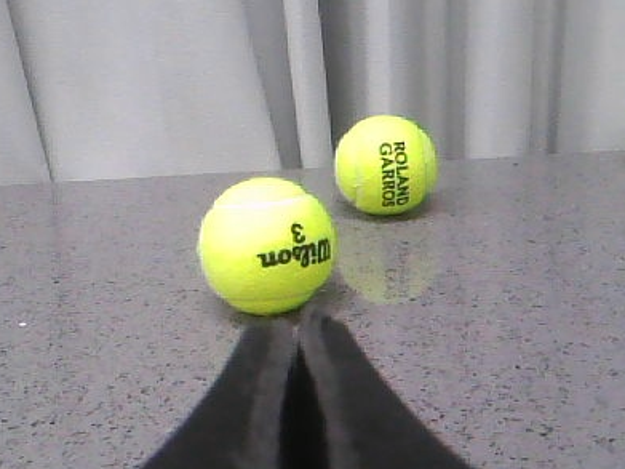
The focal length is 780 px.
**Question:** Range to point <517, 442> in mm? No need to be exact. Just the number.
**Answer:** 287

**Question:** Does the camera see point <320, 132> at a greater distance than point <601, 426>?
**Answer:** yep

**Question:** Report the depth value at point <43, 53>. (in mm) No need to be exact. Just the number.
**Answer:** 625

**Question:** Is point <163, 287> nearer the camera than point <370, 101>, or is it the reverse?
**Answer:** point <163, 287>

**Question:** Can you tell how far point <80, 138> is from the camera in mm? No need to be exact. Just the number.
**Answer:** 651

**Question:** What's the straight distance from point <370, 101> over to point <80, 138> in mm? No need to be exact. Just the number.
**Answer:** 246

